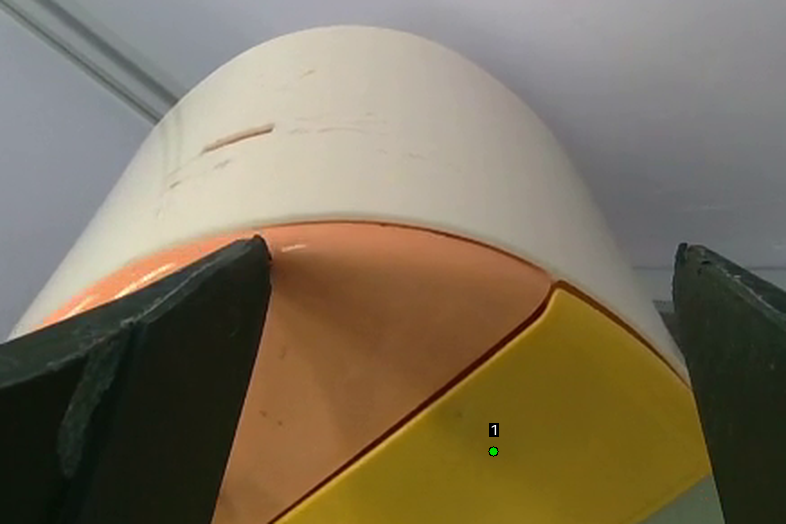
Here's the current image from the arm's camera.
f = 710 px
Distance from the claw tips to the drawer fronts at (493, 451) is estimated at 6 centimetres.
